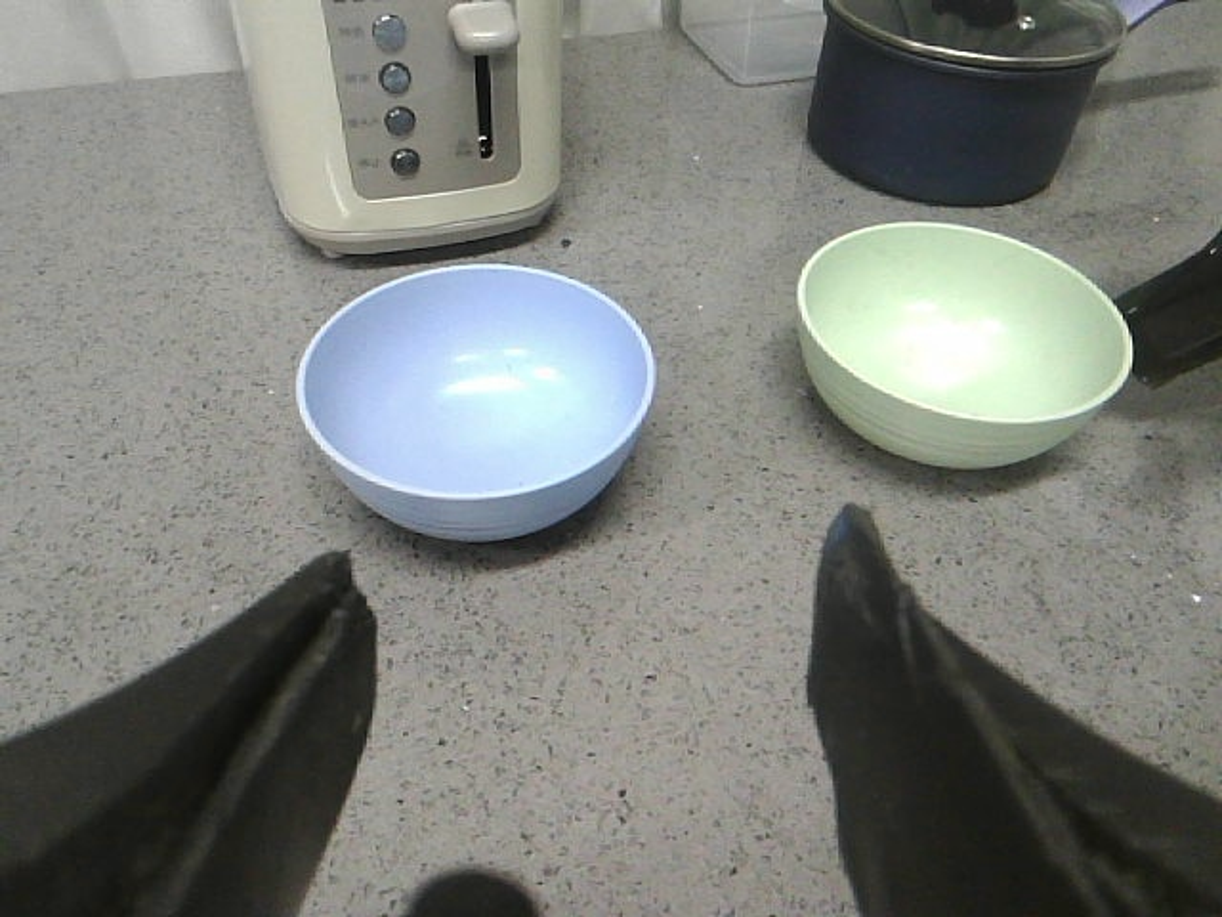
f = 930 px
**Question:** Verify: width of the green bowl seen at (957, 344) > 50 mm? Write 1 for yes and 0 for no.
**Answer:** 1

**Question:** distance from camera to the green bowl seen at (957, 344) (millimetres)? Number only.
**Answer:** 446

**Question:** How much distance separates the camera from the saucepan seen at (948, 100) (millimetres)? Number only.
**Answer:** 513

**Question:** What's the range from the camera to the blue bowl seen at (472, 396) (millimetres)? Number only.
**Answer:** 407

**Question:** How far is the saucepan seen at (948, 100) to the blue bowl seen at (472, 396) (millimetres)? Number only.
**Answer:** 311

